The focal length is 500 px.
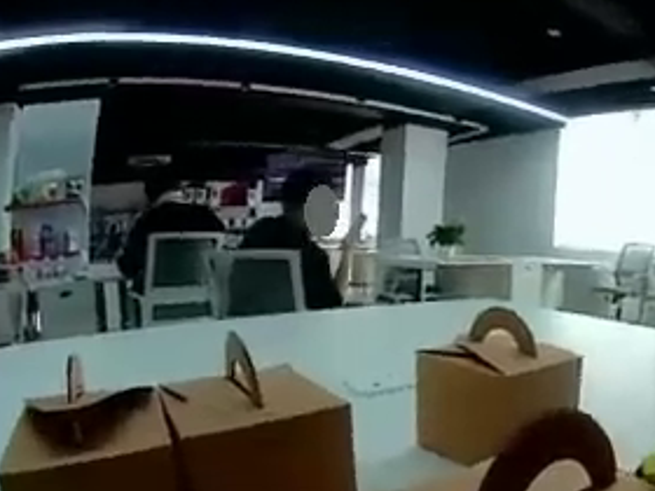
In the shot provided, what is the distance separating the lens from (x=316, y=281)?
6.686ft

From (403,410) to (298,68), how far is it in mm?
4640

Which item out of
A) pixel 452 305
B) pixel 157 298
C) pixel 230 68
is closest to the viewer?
pixel 452 305

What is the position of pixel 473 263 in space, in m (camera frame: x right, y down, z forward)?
(1.269, 0.149, 4.168)

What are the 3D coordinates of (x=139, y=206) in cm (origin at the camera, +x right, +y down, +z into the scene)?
(-216.5, -50.4, 530.5)

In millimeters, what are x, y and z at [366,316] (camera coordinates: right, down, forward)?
(85, 157, 1085)

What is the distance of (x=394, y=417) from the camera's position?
45.4 centimetres

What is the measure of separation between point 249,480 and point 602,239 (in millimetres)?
5060

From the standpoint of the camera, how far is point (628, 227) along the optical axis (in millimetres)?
4211

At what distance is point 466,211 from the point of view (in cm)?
605.2

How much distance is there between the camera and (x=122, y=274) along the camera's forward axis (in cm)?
266.6

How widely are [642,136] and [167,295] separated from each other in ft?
14.450

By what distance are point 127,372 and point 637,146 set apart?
4.952 m

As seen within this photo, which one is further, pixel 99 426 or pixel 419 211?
pixel 419 211

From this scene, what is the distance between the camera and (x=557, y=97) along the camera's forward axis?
15.403ft

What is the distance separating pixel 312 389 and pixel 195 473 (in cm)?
9.0

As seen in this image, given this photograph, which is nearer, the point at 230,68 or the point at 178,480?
the point at 178,480

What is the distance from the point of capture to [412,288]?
14.592 ft

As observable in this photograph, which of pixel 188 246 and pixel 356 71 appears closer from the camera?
pixel 188 246

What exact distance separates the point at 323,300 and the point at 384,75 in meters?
3.418

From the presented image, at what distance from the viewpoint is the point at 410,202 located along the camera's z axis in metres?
5.926

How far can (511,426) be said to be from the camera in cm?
30.4

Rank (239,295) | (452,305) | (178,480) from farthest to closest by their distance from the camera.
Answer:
(239,295)
(452,305)
(178,480)
